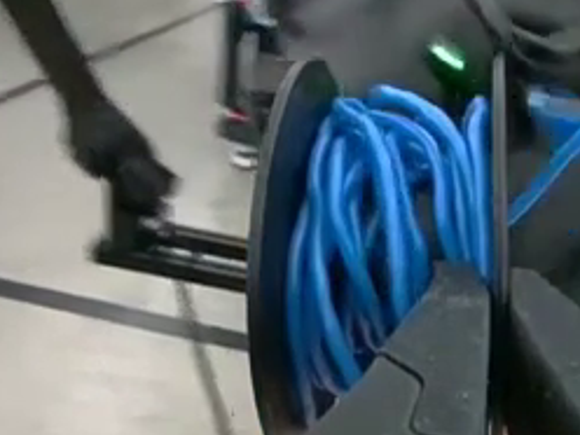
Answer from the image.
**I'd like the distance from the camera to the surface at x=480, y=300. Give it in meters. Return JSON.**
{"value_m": 0.087}

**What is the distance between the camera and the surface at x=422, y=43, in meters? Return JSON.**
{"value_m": 0.257}

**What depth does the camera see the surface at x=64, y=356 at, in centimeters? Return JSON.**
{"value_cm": 187.1}

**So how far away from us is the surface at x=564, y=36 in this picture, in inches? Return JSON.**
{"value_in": 11.8}

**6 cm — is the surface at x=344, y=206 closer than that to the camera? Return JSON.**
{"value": false}

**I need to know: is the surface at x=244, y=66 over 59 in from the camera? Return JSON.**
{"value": true}

